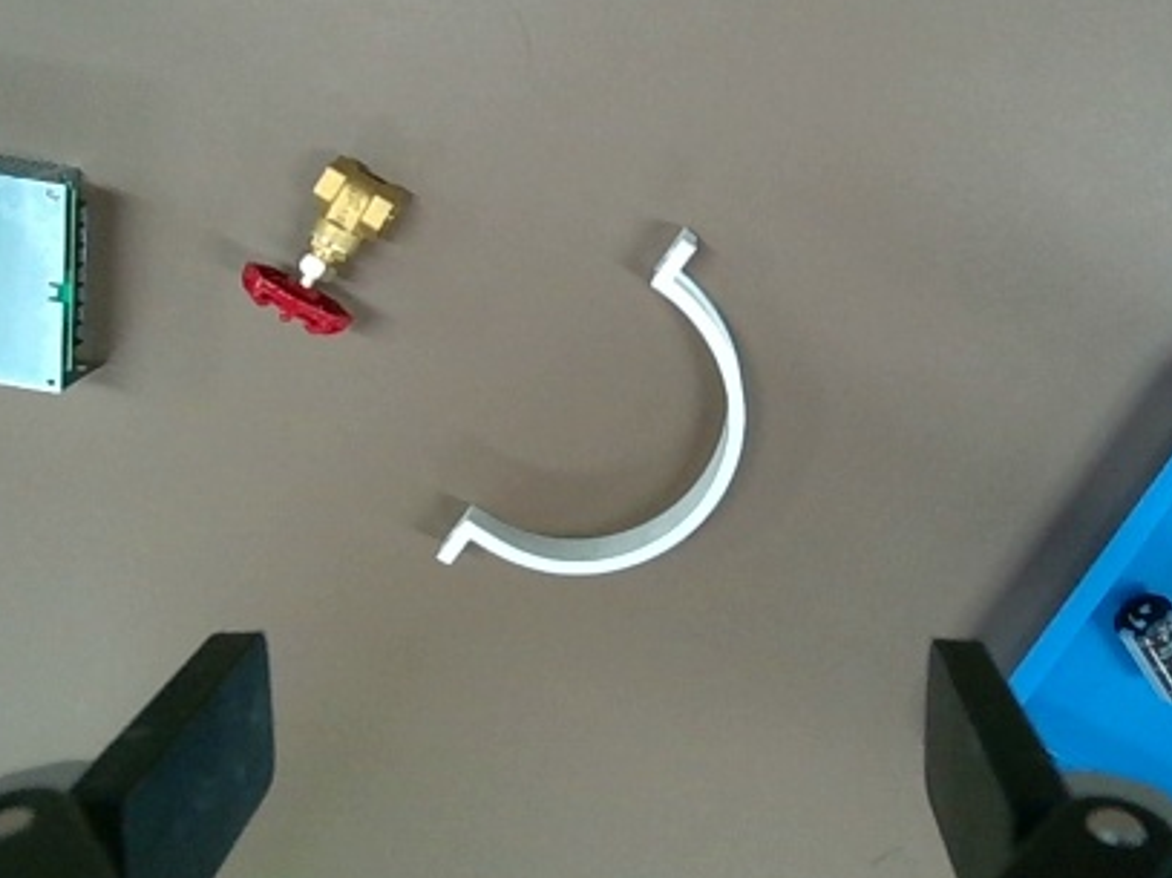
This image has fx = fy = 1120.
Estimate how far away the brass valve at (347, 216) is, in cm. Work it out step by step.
Actual span ≈ 5.8 cm
Edge pixels: (306, 286), (373, 175)
Span in the image = √((373 - 306)² + (286 - 175)²) = 130 px
Distance = focal length × actual span / span in the image = 1120 × 5.8 / 130 = 50.0 cm
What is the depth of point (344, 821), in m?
0.60
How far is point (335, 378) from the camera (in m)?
0.54
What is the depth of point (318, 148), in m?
0.51
